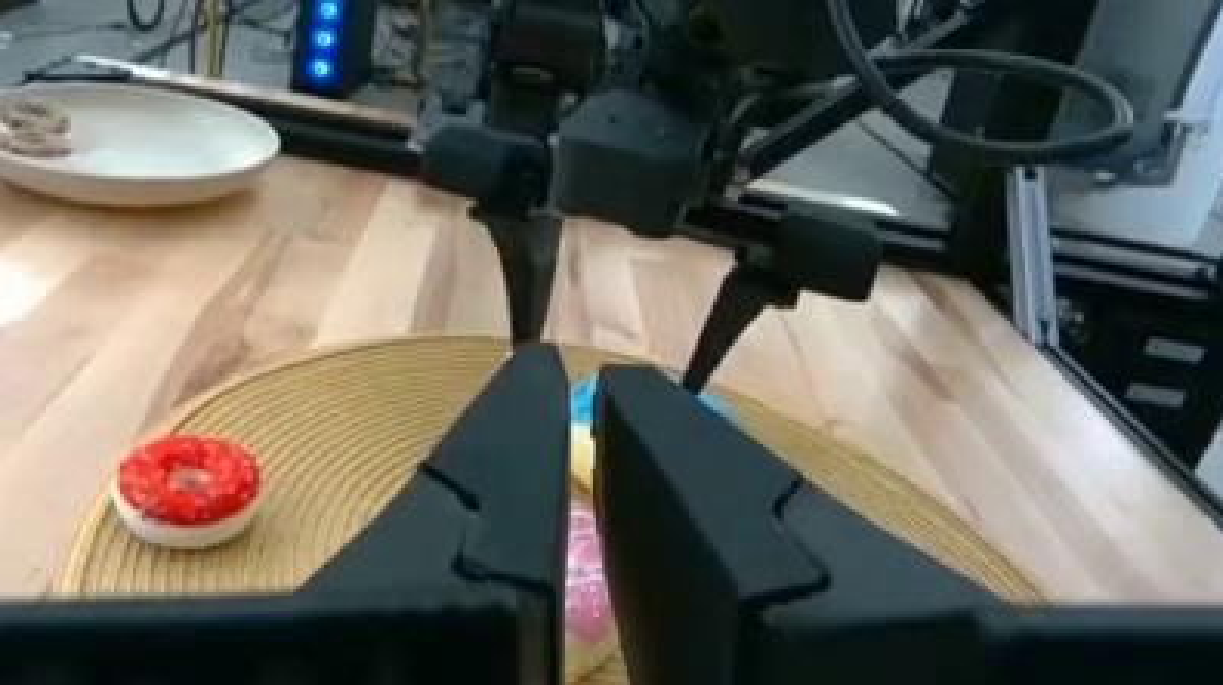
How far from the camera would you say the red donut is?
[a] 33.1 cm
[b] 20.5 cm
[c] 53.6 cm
a
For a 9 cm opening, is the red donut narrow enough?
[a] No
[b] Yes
b
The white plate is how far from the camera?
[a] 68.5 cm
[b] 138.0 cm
a
